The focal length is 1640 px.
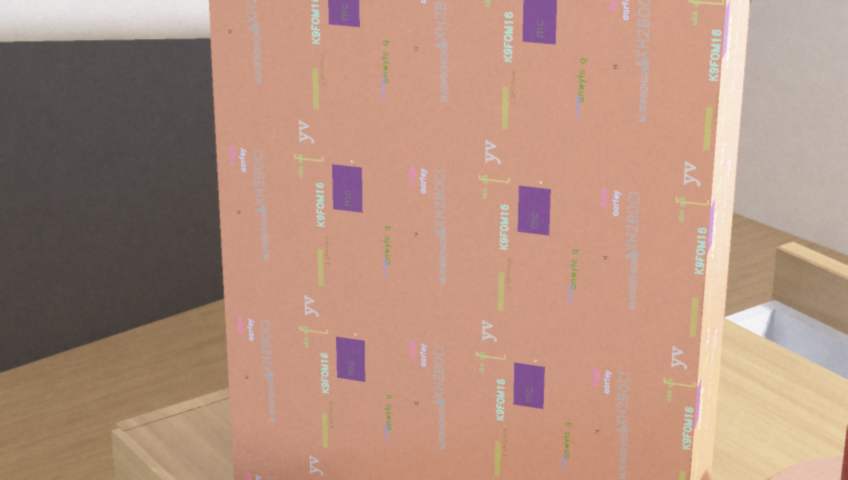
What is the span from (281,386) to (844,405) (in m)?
0.237

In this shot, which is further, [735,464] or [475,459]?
[735,464]

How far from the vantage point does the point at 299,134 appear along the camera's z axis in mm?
535

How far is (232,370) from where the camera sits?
0.579 metres

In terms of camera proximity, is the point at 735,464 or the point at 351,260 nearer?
the point at 351,260

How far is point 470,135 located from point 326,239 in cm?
6.5

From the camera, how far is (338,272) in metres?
0.551

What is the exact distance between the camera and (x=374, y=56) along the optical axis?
51.6cm

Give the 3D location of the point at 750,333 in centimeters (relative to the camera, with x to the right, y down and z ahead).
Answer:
(14.4, 4.1, 72.2)

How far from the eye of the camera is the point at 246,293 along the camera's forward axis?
565 millimetres

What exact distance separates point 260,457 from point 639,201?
17.5cm

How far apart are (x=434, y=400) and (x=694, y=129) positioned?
0.441ft

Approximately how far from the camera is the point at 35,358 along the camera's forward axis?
371.7cm

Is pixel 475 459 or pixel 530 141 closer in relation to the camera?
pixel 530 141

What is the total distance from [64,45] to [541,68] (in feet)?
10.324

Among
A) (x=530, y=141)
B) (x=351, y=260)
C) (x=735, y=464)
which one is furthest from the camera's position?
(x=735, y=464)

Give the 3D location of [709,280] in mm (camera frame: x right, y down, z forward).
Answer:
(91, 13, 522)

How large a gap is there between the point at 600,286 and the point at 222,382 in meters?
3.159

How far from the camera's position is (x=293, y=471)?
58.8 centimetres

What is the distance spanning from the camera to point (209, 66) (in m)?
3.783

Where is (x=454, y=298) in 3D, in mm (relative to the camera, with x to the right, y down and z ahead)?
(10, 19, 541)

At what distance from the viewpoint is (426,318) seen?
0.547m

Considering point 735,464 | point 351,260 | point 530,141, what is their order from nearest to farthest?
point 530,141, point 351,260, point 735,464
